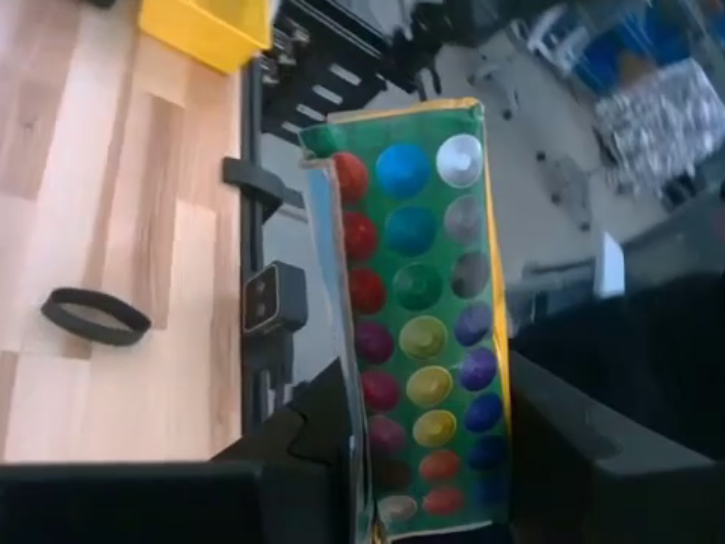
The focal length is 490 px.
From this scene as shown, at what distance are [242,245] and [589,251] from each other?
11.488ft

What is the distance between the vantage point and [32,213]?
31.6 cm

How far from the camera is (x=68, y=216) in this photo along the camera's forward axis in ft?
1.08

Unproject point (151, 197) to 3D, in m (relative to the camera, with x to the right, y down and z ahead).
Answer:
(-0.159, -0.057, 0.377)

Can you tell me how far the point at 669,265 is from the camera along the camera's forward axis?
1221mm

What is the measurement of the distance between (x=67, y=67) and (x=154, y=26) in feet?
0.31

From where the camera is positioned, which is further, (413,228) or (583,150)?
(583,150)

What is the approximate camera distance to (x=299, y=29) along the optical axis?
637mm

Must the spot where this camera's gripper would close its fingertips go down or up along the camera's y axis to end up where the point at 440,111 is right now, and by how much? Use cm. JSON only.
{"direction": "up", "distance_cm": 4.3}

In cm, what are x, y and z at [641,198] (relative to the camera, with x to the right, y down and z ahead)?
(242.7, -63.8, 413.1)

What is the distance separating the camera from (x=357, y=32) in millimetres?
677

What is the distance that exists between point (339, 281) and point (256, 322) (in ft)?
0.97

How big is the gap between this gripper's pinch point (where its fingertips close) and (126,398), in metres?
0.26

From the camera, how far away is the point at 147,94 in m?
0.42

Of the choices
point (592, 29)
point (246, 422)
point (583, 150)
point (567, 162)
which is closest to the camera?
point (246, 422)

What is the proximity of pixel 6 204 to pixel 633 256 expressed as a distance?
1.40 metres

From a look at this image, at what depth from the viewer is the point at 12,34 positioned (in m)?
0.36

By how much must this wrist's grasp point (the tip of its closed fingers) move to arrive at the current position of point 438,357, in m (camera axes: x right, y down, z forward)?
(-0.004, -0.007, -0.034)

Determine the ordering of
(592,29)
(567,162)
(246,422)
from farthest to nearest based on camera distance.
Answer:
1. (567,162)
2. (592,29)
3. (246,422)

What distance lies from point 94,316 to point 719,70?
5.06 m

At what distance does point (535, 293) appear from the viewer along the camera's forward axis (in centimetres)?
140.6

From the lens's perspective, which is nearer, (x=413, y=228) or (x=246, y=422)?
(x=413, y=228)

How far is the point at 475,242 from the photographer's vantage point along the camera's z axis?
0.232 ft

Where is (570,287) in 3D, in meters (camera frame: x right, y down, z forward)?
(0.572, 0.044, 1.317)

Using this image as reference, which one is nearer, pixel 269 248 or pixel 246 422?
pixel 246 422

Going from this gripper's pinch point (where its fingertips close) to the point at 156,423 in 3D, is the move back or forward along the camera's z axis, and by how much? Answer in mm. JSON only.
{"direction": "forward", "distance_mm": 197}

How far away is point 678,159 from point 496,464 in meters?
3.56
